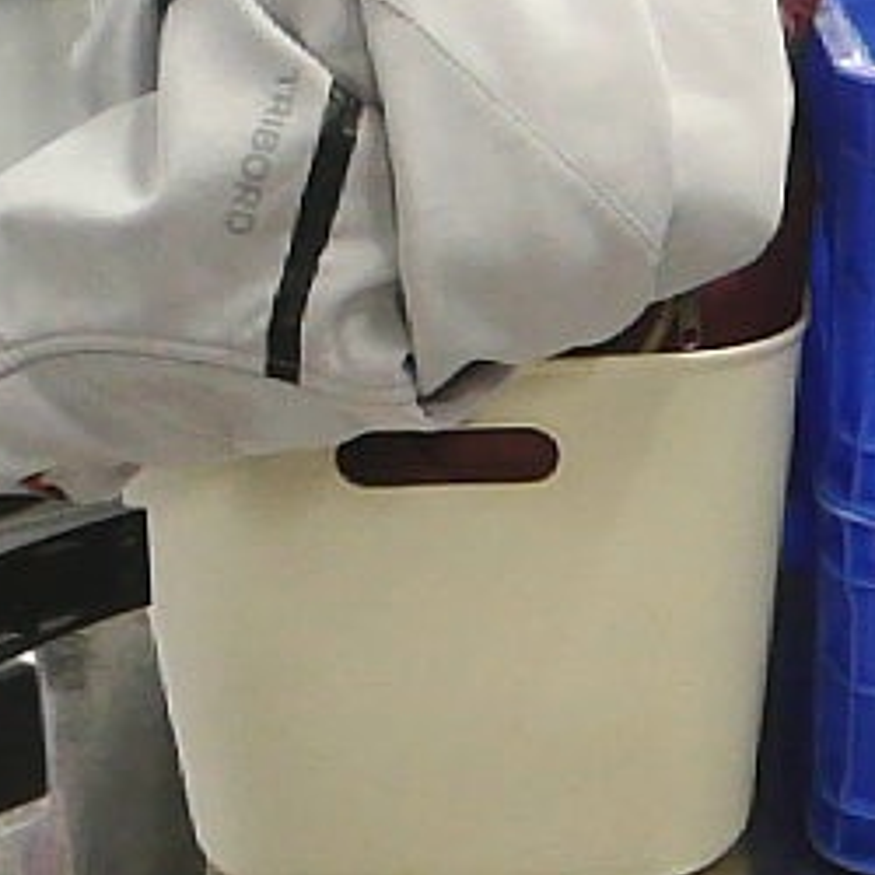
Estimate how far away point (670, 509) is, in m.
0.611
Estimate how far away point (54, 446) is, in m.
0.500
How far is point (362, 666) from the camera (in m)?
0.630
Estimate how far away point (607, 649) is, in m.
0.637
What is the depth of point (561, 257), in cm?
49.2
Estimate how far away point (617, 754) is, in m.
0.655
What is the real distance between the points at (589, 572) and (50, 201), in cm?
22.5
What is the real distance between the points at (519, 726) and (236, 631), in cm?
11.0
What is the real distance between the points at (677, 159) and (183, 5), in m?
0.151
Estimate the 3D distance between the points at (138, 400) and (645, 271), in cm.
15.4
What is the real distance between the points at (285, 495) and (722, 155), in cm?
19.6
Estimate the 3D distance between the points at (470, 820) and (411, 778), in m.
0.029
